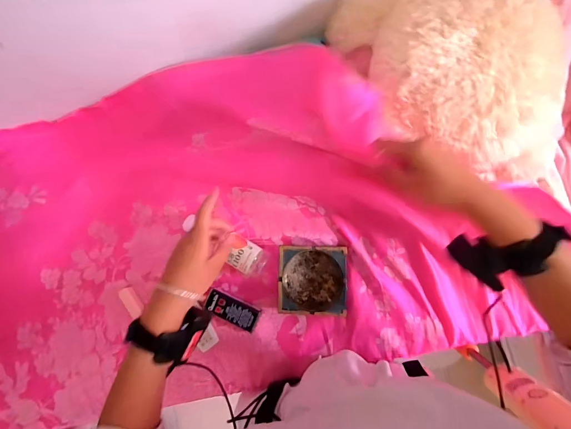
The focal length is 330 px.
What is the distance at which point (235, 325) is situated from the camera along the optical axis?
70.1 cm

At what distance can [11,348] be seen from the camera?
2.577 feet

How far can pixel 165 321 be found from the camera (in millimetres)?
366

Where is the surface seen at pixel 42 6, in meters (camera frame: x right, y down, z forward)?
(-0.476, -0.407, 0.638)

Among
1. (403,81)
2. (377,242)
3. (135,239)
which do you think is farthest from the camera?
(135,239)

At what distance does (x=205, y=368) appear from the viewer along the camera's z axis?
0.70 m

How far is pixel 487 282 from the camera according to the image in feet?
1.21

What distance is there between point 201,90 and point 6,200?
0.53 meters

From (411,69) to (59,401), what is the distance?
3.306 ft

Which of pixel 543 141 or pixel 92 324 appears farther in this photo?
pixel 92 324

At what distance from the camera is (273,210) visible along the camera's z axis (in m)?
0.72

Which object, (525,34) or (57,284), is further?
(57,284)

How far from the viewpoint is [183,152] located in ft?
2.41

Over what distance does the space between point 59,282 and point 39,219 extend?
158 millimetres

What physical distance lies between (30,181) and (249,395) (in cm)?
70.6

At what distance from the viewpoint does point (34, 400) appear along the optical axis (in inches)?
30.56

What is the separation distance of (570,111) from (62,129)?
43.74 inches

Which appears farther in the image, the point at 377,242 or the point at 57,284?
the point at 57,284

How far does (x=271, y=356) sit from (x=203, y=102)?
21.85 inches

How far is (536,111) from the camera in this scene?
0.45 m

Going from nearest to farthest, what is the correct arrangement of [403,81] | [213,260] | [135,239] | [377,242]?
[213,260] → [403,81] → [377,242] → [135,239]

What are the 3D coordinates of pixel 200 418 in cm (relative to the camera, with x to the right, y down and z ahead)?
(-41.4, 99.6, 159.2)

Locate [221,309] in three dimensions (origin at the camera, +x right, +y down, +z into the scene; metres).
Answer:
(-0.136, 0.202, 0.695)
